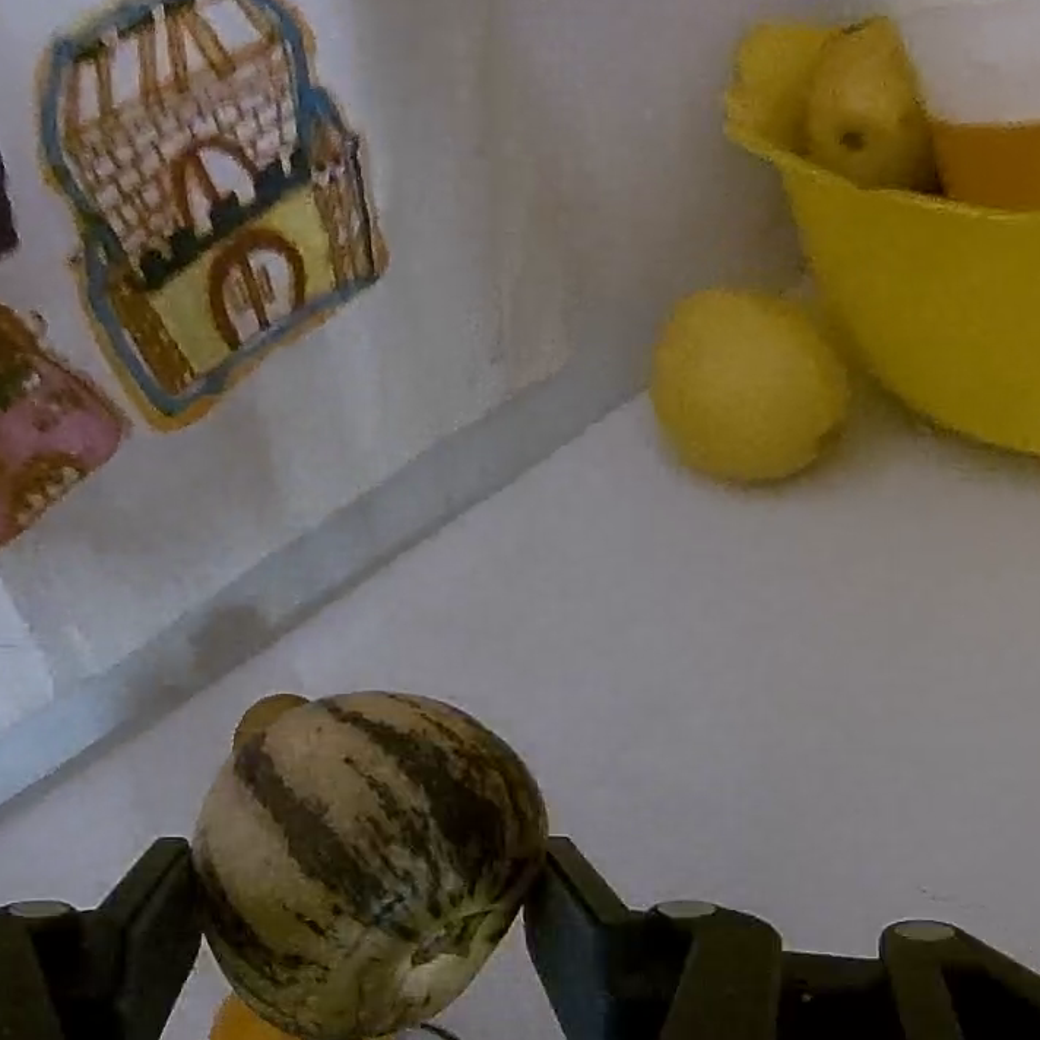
What's the grasp width for the striped fruit at (370, 837)? Measure in cm.
=> 3.8 cm
how far the striped fruit at (370, 837) from the yellow-green fruit at (752, 383)
Measure in cm.
=> 21.5 cm
How far back from the lens is the yellow-green fruit at (752, 383)? Measure in cm.
=> 28.4 cm
